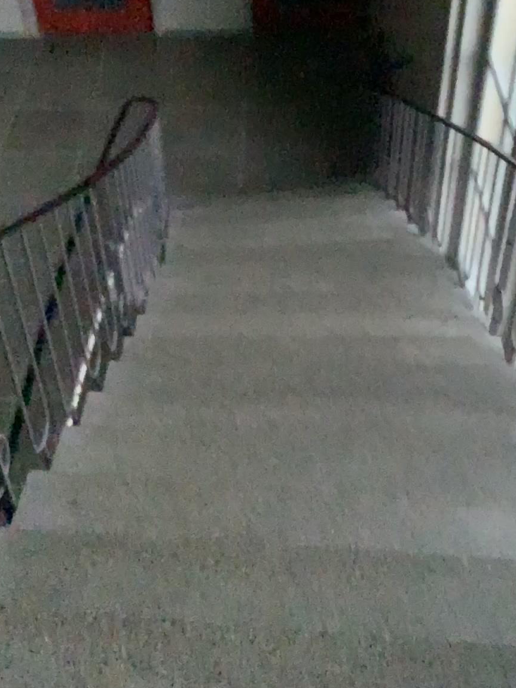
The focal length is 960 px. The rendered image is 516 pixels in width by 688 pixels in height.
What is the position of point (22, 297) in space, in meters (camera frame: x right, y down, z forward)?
(-0.69, -0.14, 2.82)

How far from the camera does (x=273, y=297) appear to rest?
15.3ft

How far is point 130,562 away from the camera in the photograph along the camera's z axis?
244cm

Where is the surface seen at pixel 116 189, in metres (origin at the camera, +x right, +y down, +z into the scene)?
(-0.62, -0.68, 4.20)

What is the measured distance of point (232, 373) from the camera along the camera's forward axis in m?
3.73

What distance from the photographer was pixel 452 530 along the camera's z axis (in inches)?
104

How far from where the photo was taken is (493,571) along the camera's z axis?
8.02 feet

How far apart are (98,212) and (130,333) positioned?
58 centimetres

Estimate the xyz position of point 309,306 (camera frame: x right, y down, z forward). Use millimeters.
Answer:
(242, -177, 4525)

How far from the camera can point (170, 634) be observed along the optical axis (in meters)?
2.18

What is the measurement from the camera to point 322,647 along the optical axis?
2.15 meters

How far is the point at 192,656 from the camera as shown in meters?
2.11

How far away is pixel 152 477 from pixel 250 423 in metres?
0.51

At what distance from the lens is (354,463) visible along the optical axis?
9.87ft
